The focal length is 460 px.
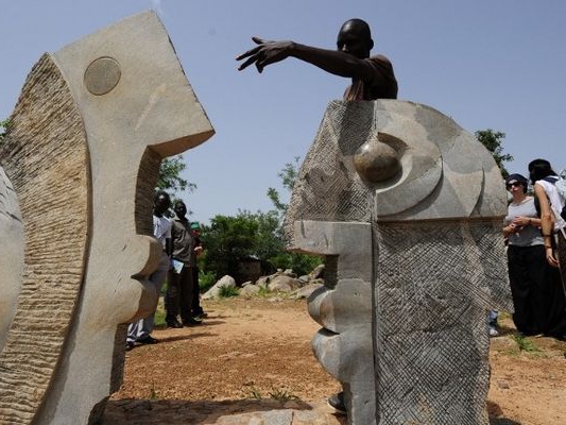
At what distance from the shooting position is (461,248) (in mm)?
2634

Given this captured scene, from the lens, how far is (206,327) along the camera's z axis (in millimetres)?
7266

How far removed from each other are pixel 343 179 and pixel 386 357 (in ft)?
3.34

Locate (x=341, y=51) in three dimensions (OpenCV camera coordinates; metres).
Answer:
(0.35, -0.96, 2.77)

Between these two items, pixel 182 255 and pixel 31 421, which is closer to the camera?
pixel 31 421

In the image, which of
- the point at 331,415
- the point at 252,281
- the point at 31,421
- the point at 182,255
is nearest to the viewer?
the point at 31,421

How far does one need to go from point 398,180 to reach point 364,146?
0.27 m

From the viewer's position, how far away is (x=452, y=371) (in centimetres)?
256

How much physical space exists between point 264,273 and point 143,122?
15.1m

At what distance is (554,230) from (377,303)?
2.78m

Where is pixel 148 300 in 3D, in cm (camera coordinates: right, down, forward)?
(-71, 46, 241)

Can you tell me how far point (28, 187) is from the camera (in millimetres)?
2616

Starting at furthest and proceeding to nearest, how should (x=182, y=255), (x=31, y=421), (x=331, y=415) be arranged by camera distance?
(x=182, y=255) → (x=331, y=415) → (x=31, y=421)

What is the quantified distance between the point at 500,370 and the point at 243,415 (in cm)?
297

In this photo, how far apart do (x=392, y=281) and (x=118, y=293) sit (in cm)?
147

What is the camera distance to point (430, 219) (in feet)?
8.51

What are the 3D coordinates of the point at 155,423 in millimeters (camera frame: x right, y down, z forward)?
(-761, 1258, 2750)

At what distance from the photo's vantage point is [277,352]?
5.50 m

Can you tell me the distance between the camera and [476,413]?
256 centimetres

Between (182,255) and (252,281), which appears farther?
(252,281)

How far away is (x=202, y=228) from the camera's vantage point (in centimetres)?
1883

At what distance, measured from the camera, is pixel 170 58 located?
8.38ft

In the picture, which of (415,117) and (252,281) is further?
(252,281)
